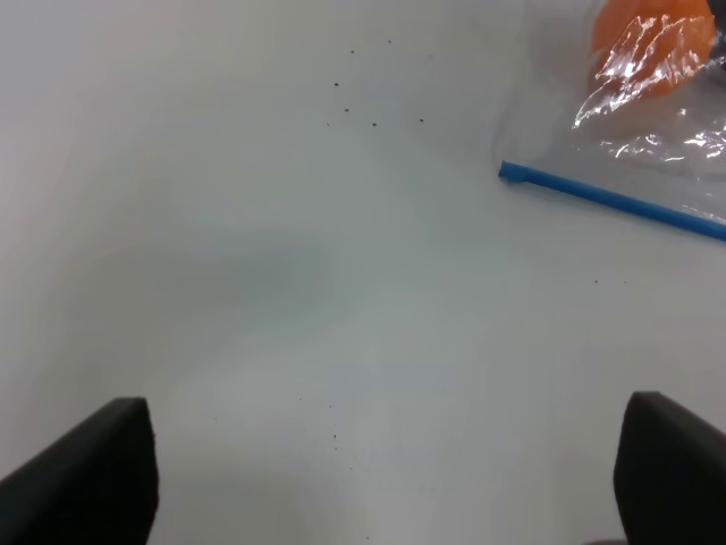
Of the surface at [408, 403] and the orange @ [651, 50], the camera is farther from the orange @ [651, 50].
